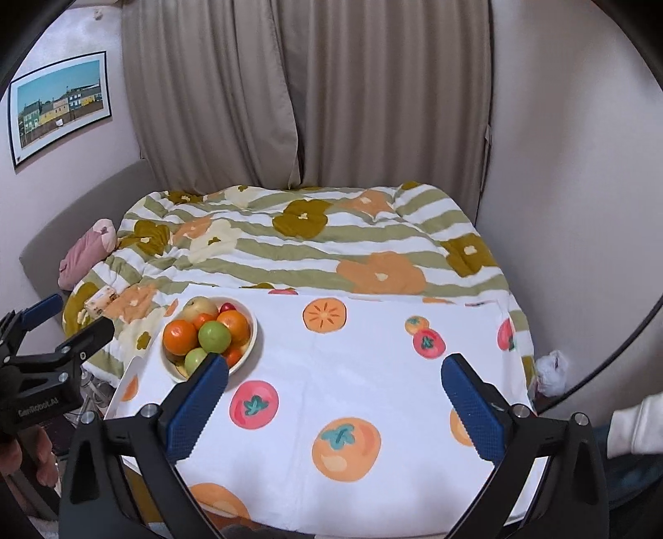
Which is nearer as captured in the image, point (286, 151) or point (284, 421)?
point (284, 421)

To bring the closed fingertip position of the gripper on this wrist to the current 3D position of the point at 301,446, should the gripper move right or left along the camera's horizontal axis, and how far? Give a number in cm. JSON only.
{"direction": "left", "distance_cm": 4.2}

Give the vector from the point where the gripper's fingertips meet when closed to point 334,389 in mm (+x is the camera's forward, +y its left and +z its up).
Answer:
(227, -3, -120)

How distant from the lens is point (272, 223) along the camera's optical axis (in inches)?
41.55

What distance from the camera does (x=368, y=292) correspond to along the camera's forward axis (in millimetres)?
742

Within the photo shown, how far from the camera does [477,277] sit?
73.2cm

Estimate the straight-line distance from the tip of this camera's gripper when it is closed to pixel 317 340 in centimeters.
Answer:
30.3

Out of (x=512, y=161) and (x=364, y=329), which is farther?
(x=512, y=161)

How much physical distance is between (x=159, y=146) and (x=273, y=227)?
1.08 m

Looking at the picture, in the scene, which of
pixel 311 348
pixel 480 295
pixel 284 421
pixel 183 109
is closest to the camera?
pixel 284 421

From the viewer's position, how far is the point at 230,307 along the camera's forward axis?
45.1cm

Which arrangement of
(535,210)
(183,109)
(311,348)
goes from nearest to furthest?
(311,348) → (535,210) → (183,109)

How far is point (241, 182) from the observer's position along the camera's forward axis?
1.33 meters

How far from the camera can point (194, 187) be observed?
140.4 centimetres

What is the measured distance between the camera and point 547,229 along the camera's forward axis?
27.04 inches

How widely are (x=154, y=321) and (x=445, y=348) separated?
85.0cm

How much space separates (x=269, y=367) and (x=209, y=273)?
62.1 centimetres

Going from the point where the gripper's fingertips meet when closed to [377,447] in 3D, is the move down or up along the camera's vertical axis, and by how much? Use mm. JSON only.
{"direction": "down", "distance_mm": 182}

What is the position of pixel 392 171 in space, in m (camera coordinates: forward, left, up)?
(1.280, -0.334, 0.619)

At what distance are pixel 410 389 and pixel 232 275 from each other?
28.37 inches

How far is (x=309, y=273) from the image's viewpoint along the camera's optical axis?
0.82 m

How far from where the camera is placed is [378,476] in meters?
0.25

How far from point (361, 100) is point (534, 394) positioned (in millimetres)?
1461

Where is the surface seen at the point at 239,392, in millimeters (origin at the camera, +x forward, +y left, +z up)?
(352, 144, -169)

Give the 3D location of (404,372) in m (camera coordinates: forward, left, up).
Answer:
(0.371, -0.113, -0.139)

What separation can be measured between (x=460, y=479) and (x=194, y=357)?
16.73 inches
